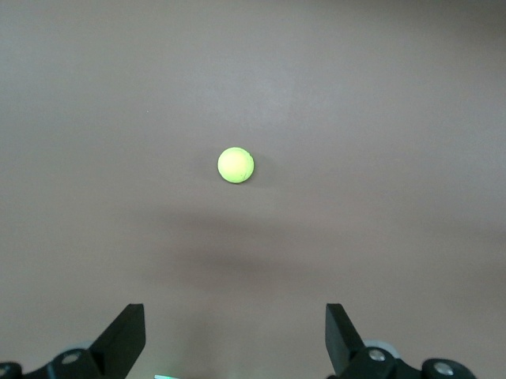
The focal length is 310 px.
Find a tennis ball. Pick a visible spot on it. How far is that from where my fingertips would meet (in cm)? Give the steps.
Where the fingertips would meet: at (236, 308), depth ≈ 16.4 cm
Tennis ball: at (236, 165), depth ≈ 55.7 cm
Forward = object depth − fingertip depth = 55.7 − 16.4 = 39.3 cm
Right of the fingertips ≈ -2.5 cm
Down from the fingertips ≈ -11.2 cm
Straight-line distance = √(forward² + right² + down²) = √(39.3² + (-2.5)² + (-11.2)²) = 40.9 cm
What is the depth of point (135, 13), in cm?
55.4
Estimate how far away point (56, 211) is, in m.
0.614
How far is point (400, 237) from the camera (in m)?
0.611
